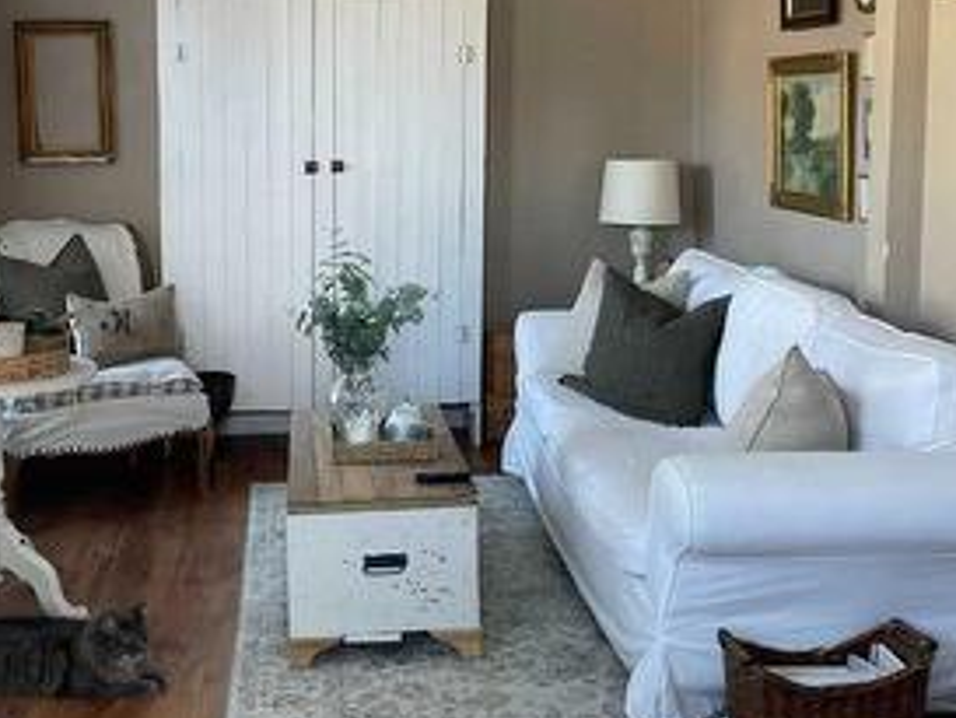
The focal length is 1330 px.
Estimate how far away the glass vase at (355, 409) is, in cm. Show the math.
Edge pixels: (355, 373), (355, 446)
Physical size: about 19.9 cm
Size in pixels = 446 - 373 = 73 px
Depth = focal length * physical size / size in pixels = 1330 * 19.9 / 73 = 362.6 cm
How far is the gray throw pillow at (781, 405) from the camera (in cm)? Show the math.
Edge pixels: (728, 426), (849, 426)
Physical size: about 27.4 cm
Size in pixels = 849 - 728 = 121 px
Depth = focal length * physical size / size in pixels = 1330 * 27.4 / 121 = 301.2 cm
